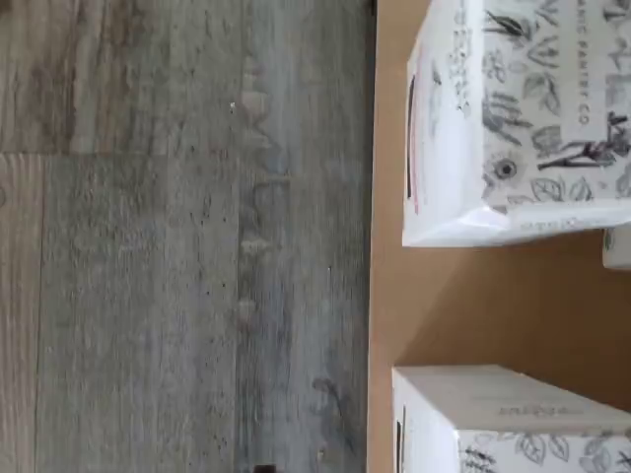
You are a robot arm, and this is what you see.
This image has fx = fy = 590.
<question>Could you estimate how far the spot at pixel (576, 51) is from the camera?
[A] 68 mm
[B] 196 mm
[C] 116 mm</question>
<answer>B</answer>
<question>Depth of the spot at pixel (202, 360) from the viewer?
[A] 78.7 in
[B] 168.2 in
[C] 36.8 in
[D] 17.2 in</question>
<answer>D</answer>
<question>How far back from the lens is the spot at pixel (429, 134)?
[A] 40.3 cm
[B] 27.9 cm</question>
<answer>B</answer>
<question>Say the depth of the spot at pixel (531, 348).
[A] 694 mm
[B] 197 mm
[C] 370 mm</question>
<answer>C</answer>
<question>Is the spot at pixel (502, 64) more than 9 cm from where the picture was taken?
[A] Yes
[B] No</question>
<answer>A</answer>
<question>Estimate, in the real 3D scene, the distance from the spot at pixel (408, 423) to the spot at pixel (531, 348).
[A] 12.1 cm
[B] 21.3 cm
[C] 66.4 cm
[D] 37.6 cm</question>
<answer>A</answer>
